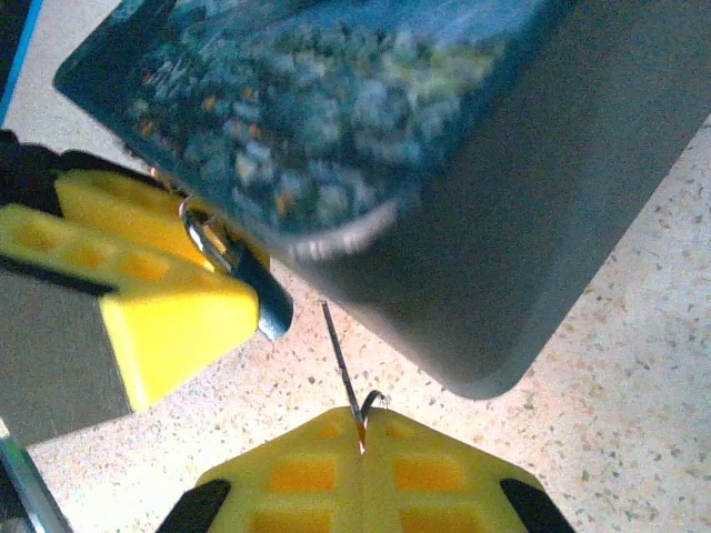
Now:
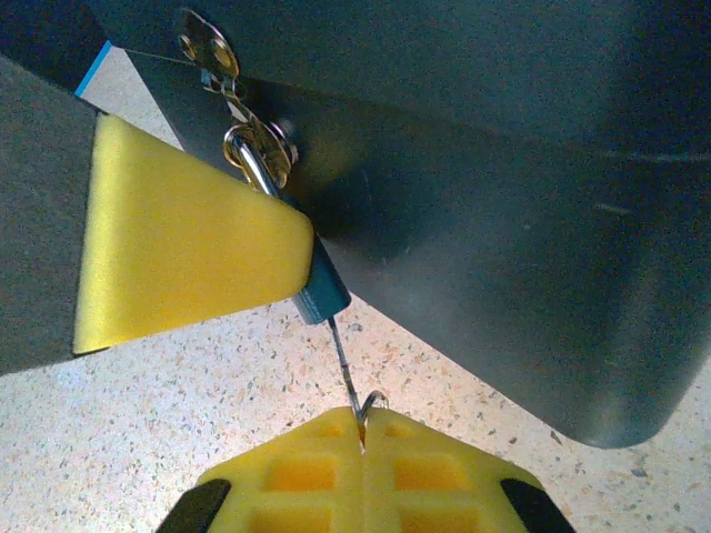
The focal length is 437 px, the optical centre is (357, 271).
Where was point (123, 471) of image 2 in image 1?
[148, 430]
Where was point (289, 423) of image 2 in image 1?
[275, 384]
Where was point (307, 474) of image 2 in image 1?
moved
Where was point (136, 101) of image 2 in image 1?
hidden
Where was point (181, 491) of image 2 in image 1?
[198, 443]
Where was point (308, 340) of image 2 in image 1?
hidden
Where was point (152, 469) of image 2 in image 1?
[171, 427]
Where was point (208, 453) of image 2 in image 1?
[214, 412]
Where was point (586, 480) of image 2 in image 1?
[493, 414]
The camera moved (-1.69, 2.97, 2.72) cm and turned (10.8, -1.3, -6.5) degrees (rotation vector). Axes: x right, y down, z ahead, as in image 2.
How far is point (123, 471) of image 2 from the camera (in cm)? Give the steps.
Same point in image 1: (148, 430)
Lens distortion: small
Corrected for the turn = (148, 430) rotated by (-10.8, 1.3, 6.5) degrees = (120, 501)
Shift in y = 501 − 471 = 30 px
Pixels from centre = 501 − 271 = 230 px
Depth = (focal length × move down − pixels from centre × move ahead) ÷ shift = (437 × 2.97 − 230 × 2.72) ÷ 30 = (1297.89 − 625.6) ÷ 30 = 672.29 ÷ 30 = 22.4 cm
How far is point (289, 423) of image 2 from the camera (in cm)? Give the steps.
Same point in image 1: (275, 384)
Lens distortion: small
Corrected for the turn = (275, 384) rotated by (-10.8, 1.3, 6.5) degrees = (262, 466)
Shift in y = 466 − 423 = 43 px
Pixels from centre = 466 − 271 = 195 px
Depth = (focal length × move down − pixels from centre × move ahead) ÷ shift = (437 × 2.97 − 195 × 2.72) ÷ 43 = (1297.89 − 530.4) ÷ 43 = 767.49 ÷ 43 = 17.8 cm
